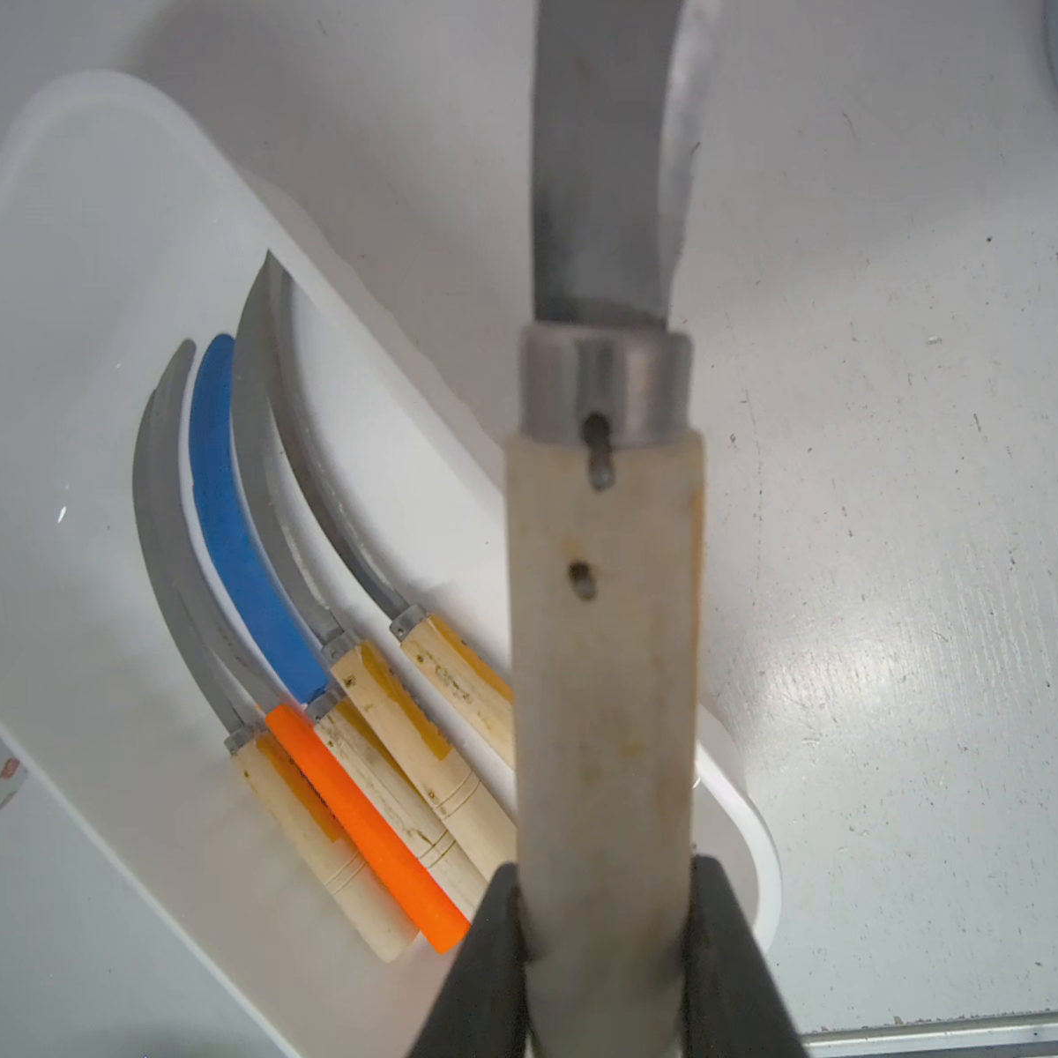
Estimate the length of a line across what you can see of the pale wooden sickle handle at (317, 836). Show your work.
True span ≈ 12.4 cm
Edges: (248, 743), (402, 950)
Span in pixels = √((402 - 248)² + (950 - 743)²) = 258 px
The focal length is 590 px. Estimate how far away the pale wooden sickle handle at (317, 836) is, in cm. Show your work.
Distance from the camera = focal length × true span / span in pixels = 590 × 12.4 / 258 = 28.4 cm
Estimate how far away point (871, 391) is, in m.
0.207
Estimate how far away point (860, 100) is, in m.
0.187
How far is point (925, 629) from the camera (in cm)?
22.3
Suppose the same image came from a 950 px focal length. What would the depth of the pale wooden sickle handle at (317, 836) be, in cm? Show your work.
Distance from the camera = focal length × true span / span in pixels = 950 × 12.4 / 258 = 45.7 cm
